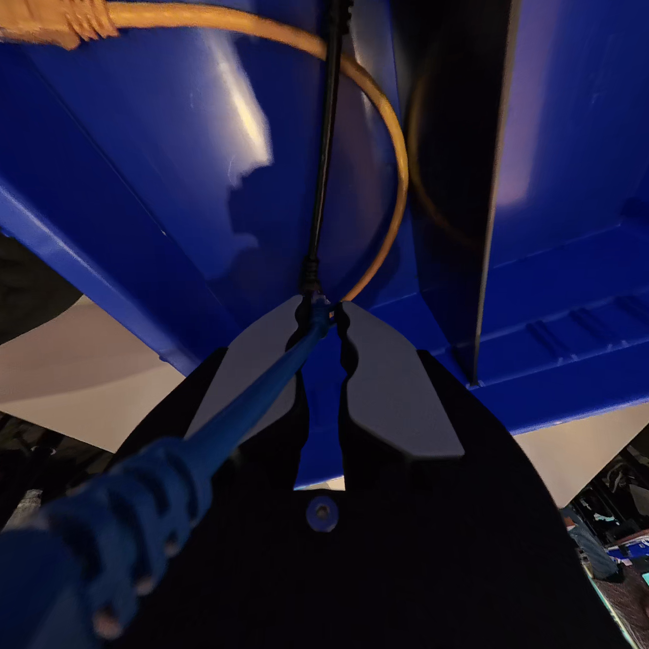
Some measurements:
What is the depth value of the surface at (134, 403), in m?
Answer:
Around 0.245 metres
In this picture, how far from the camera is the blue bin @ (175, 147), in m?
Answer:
Around 0.120 metres
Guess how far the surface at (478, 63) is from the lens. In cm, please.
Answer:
Around 6.5 centimetres
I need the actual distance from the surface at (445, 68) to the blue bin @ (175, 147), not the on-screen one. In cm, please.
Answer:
Around 10.9 centimetres
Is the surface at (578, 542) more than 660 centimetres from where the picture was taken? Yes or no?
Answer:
No
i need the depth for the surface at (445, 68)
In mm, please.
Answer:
Around 79 millimetres
